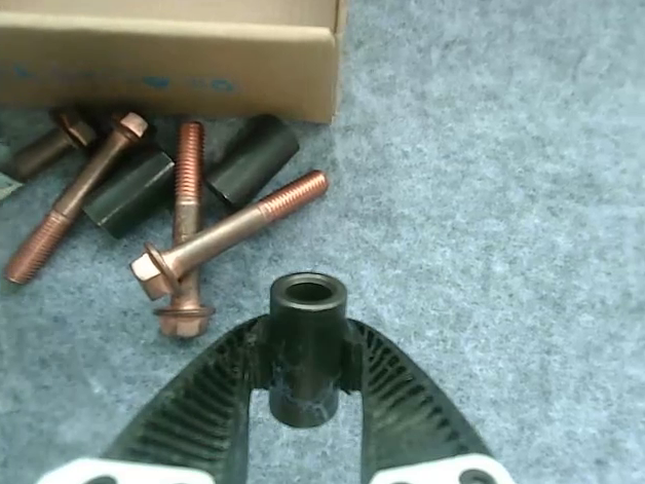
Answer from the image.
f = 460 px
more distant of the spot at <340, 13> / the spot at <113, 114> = The spot at <113, 114>.
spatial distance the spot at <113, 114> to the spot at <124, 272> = 0.06 m.
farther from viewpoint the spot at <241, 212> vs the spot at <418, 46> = The spot at <418, 46>.
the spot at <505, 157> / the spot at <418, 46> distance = 0.06 m.
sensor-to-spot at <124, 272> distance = 0.17 m.
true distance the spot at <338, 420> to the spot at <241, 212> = 0.08 m.
